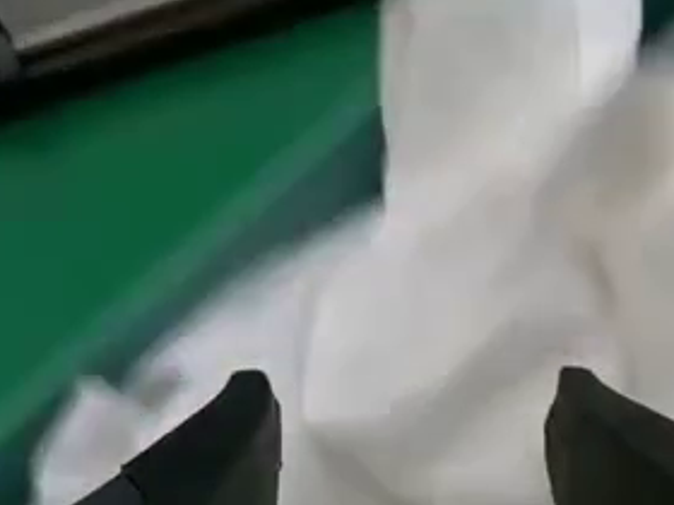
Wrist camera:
Prompt: What's the distance to pixel <463, 169> from the camera position in cm? Round it.
Response: 15

Prompt: Distance from camera to pixel <408, 18>: does it exceed 9.9 cm?
Response: Yep

Prompt: What's the depth to pixel <191, 119> in cm? Round it.
Response: 32

